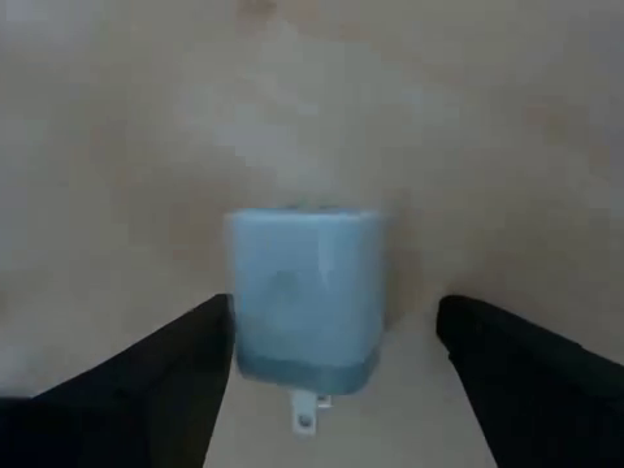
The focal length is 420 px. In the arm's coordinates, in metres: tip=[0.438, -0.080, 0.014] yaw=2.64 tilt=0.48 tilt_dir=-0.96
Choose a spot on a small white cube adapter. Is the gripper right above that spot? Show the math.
Small white cube adapter: at (304, 306)
Where the gripper would land: (341, 305)
Error right in the picture ≈ -0.002 m
Error up in the picture ≈ 0.005 m
Picture right, in the arm's axes = (cos(yaw), sin(yaw)) = (cos(2.64), sin(2.64)) = (-0.877, 0.481)
Picture up, in the arm's axes = (-sin(yaw), cos(yaw)) = (-0.481, -0.877)
Move = error right × picture right + error up × picture up = -0.002 × (-0.877, 0.481) + 0.005 × (-0.481, -0.877) = (-0.001, -0.005) m
New position = tip + move = (0.438, -0.080) + (-0.001, -0.005) = (0.437, -0.085) m
Length of the move = √((-0.001)² + (-0.005)²) = 0.005 m
Lined up (within 0.02 m)? 0.005 < 0.02, so yes
